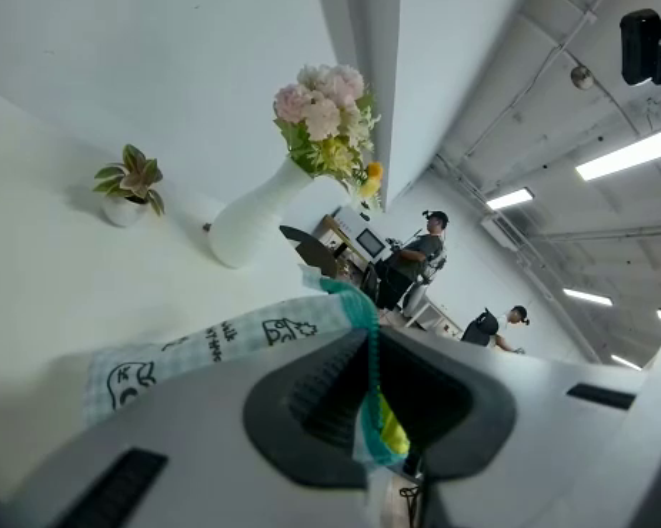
How much distance separates the camera from the point at x=564, y=276? Report lengths in m.
Answer:
around 3.10 metres
How far is the point at x=394, y=52 from where the picture was taken? Report lengths in m.
Answer:
around 0.49 metres
What distance is there between the point at x=419, y=340 and the point at x=517, y=156? Report lengths in m.
Answer:
around 3.63 metres
Along the viewing direction, how far away is the point at x=544, y=196? Report lengths in m.
Answer:
around 2.24 metres
